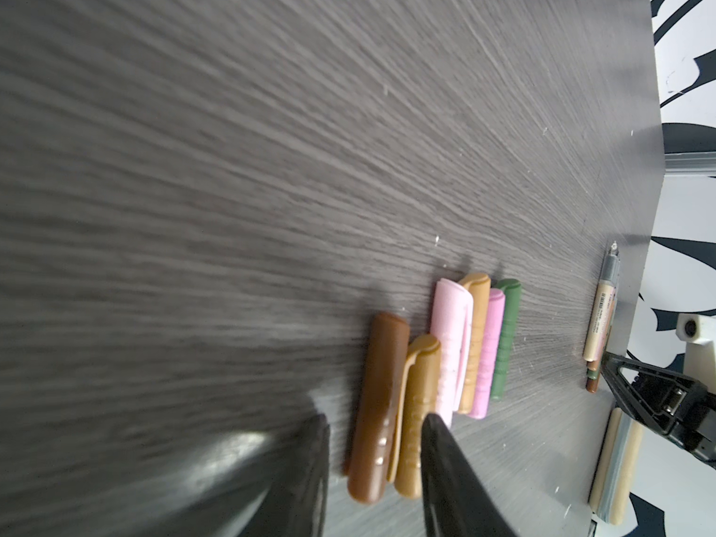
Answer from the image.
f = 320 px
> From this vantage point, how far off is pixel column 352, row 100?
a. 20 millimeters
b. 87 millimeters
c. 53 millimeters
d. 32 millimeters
b. 87 millimeters
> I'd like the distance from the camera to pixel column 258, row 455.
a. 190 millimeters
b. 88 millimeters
b. 88 millimeters
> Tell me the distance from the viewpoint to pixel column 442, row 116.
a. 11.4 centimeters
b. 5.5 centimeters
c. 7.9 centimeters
a. 11.4 centimeters
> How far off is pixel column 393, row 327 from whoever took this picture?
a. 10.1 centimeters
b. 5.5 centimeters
a. 10.1 centimeters
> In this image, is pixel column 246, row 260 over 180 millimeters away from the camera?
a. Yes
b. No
b. No
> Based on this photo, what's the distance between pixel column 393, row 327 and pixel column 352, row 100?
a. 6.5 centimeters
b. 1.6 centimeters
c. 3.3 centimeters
a. 6.5 centimeters
